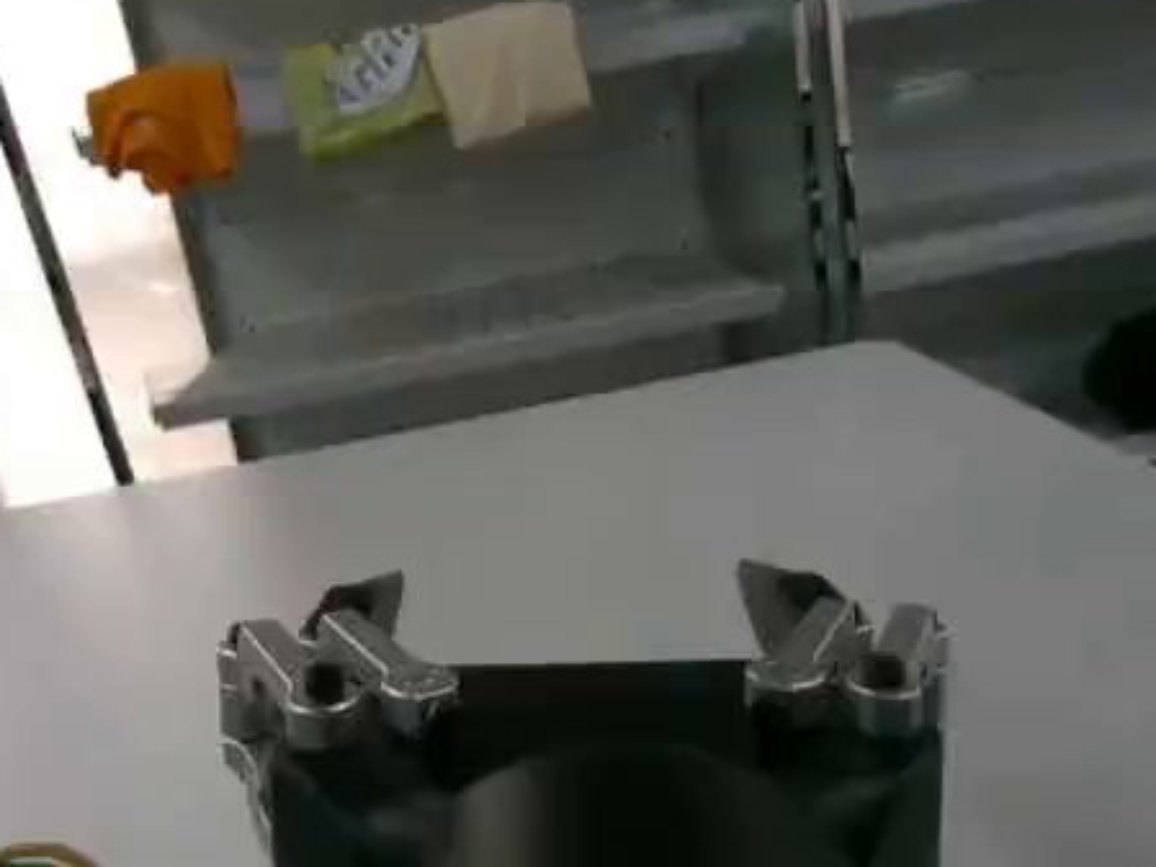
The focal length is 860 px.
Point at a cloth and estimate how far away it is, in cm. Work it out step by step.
Position in the image: (160, 117)
Edges: (93, 142), (235, 117)
Size in the image = √((235 − 93)² + (142 − 117)²) = 144 px
True size ≈ 18.9 cm
Distance = focal length × true size ÷ size in the image = 860 × 18.9 ÷ 144 = 112.9 cm
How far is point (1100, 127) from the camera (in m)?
1.539
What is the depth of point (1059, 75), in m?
1.508
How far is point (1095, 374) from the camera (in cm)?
144.4
